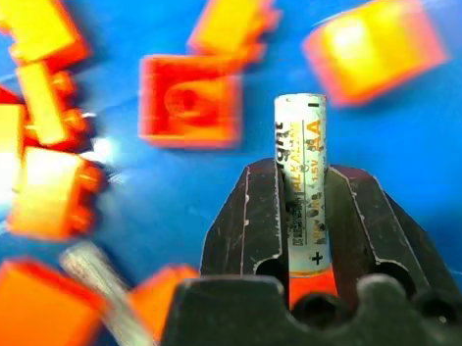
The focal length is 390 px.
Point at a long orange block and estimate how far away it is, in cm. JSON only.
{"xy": [57, 180], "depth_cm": 15.3}
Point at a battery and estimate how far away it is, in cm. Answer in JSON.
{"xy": [299, 112], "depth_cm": 10.2}
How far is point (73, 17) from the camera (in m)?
0.174
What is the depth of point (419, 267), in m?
0.065
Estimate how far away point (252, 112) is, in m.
0.173
